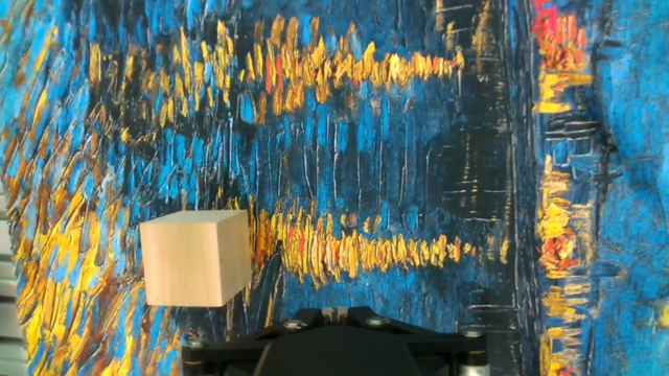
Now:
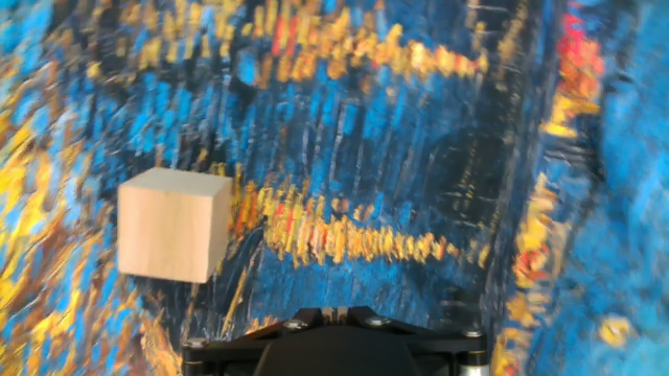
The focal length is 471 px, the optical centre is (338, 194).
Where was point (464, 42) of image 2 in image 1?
[437, 44]
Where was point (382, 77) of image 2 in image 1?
[364, 92]
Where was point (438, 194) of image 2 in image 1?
[442, 194]
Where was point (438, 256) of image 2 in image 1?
[456, 257]
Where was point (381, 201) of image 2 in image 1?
[386, 210]
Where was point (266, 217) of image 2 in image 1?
[280, 242]
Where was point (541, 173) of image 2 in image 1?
[548, 156]
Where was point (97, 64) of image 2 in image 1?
[127, 129]
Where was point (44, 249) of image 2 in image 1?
[100, 300]
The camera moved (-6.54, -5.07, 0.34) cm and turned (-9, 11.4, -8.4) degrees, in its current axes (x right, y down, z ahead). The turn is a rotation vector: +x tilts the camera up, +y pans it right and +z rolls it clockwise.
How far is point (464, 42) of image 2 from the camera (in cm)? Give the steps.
Same point in image 1: (437, 44)
Lens distortion: small
With the camera's turn undone = (437, 44) rotated by (9, -11.4, 8.4) degrees = (372, -27)
Disparity in x = 372 - 464 = -92 px
Pixels from centre = 372 - 338 = 34 px
Depth = (focal length · move right - pixels from centre · move ahead) / disparity = (471 · (-6.54) - 34 · 0.34) / (-92) = (-3080.34 - 11.56) / (-92) = -3091.9 / (-92) = 33.6 cm
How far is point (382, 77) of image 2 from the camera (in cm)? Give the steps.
Same point in image 1: (364, 92)
Lens distortion: small
With the camera's turn undone = (364, 92) rotated by (9, -11.4, 8.4) degrees = (290, 9)
Disparity in x = 290 - 382 = -92 px
Pixels from centre = 290 - 338 = -48 px
Depth = (focal length · move right - pixels from centre · move ahead) / disparity = (471 · (-6.54) - (-48) · 0.34) / (-92) = (-3080.34 - (-16.32)) / (-92) = -3064.02 / (-92) = 33.3 cm
